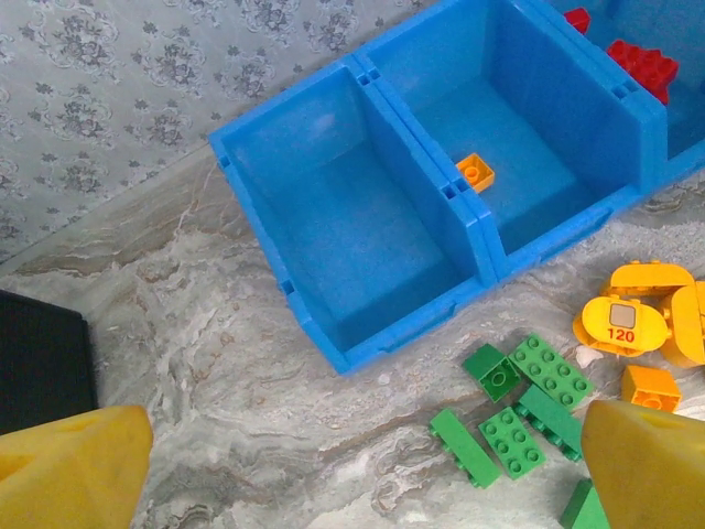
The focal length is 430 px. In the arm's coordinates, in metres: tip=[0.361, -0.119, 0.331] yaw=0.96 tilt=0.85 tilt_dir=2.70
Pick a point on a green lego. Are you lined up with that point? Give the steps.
Green lego: at (474, 460)
Spot straight below the gripper: (432, 439)
Error right in the picture ≈ 0.033 m
Error up in the picture ≈ -0.015 m
Picture right, in the arm's axes = (cos(yaw), sin(yaw)) = (cos(0.96), sin(0.96)) = (0.574, 0.819)
Picture up, in the arm's axes = (-sin(yaw), cos(yaw)) = (-0.819, 0.574)
Move = error right × picture right + error up × picture up = 0.033 × (0.574, 0.819) + (-0.015) × (-0.819, 0.574) = (0.031, 0.018) m
Target = tip + move = (0.361, -0.119) + (0.031, 0.018) = (0.392, -0.101) m
Distance to move = √(0.031² + 0.018²) = 0.036 m
Lined up (within 0.02 m)? 0.036 ≥ 0.02, so no
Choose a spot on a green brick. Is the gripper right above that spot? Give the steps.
Green brick: at (534, 357)
Spot straight below the gripper: (432, 439)
Error right in the picture ≈ 0.091 m
Error up in the picture ≈ 0.064 m
Picture right, in the arm's axes = (cos(yaw), sin(yaw)) = (cos(0.96), sin(0.96)) = (0.574, 0.819)
Picture up, in the arm's axes = (-sin(yaw), cos(yaw)) = (-0.819, 0.574)
Move = error right × picture right + error up × picture up = 0.091 × (0.574, 0.819) + 0.064 × (-0.819, 0.574) = (0.000, 0.111) m
Target = tip + move = (0.361, -0.119) + (0.000, 0.111) = (0.361, -0.008) m
Distance to move = √(0.000² + 0.111²) = 0.111 m
Lined up (within 0.02 m)? 0.111 ≥ 0.02, so no
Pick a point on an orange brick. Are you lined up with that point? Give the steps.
Orange brick: at (647, 386)
Spot straight below the gripper: (432, 439)
Error right in the picture ≈ 0.169 m
Error up in the picture ≈ 0.037 m
Picture right, in the arm's axes = (cos(yaw), sin(yaw)) = (cos(0.96), sin(0.96)) = (0.574, 0.819)
Picture up, in the arm's axes = (-sin(yaw), cos(yaw)) = (-0.819, 0.574)
Move = error right × picture right + error up × picture up = 0.169 × (0.574, 0.819) + 0.037 × (-0.819, 0.574) = (0.067, 0.160) m
Target = tip + move = (0.361, -0.119) + (0.067, 0.160) = (0.428, 0.041) m
Distance to move = √(0.067² + 0.160²) = 0.173 m
Lined up (within 0.02 m)? 0.173 ≥ 0.02, so no
